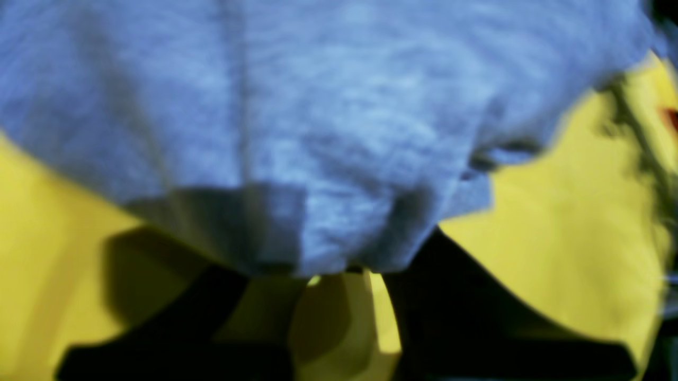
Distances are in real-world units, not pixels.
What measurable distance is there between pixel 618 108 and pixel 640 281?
152 millimetres

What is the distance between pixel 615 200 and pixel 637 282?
6.5cm

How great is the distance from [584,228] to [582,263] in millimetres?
25

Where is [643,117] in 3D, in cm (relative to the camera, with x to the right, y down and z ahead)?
(28.1, -7.2, 26.5)

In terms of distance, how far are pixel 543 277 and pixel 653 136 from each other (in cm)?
22.5

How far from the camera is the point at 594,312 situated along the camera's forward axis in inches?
7.33

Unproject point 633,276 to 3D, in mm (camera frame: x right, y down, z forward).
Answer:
(223, 64, 218)

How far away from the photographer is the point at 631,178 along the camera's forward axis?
24.3cm

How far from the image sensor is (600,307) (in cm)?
19.1

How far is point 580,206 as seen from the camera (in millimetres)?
201

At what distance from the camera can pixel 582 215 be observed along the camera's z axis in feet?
0.658

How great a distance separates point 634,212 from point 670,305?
0.281 feet

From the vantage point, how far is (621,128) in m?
0.253

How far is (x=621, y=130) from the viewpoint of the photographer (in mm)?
252

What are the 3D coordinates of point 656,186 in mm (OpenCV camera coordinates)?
(291, -7, 263)

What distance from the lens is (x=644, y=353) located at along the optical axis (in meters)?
0.202

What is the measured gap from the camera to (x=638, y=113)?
26.3cm
